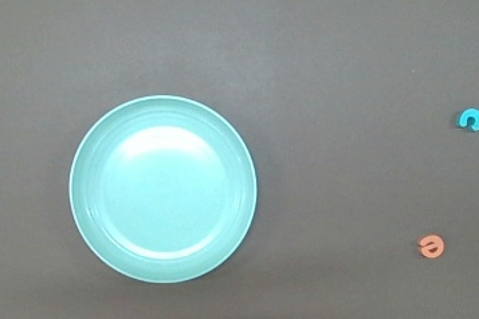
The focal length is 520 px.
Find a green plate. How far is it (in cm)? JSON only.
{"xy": [163, 184], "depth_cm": 56.6}
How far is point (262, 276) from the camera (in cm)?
58.1
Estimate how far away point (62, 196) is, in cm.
57.6
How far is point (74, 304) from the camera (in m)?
0.590
